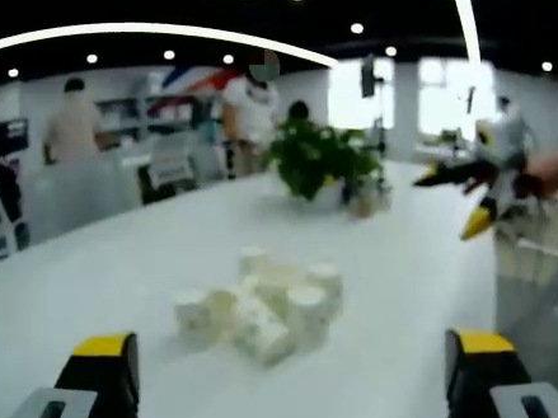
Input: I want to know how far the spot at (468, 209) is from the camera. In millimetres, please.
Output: 888 millimetres.
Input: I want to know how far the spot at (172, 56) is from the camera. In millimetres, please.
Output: 4770 millimetres.
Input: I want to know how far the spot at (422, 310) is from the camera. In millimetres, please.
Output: 398 millimetres.
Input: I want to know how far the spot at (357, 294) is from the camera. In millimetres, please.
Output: 467 millimetres.
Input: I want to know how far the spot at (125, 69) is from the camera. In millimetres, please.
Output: 4156 millimetres.
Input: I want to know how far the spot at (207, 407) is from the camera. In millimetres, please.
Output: 252 millimetres.
